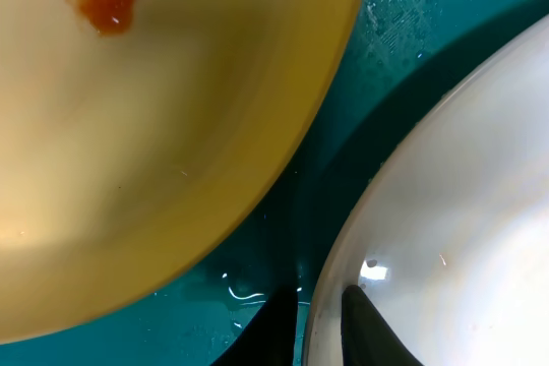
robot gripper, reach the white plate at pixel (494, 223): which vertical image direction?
up
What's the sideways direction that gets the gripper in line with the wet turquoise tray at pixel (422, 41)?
right
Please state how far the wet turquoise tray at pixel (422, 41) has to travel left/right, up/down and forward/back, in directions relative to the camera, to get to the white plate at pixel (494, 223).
2.7 cm to the right, 4.4 cm down and 1.9 cm forward
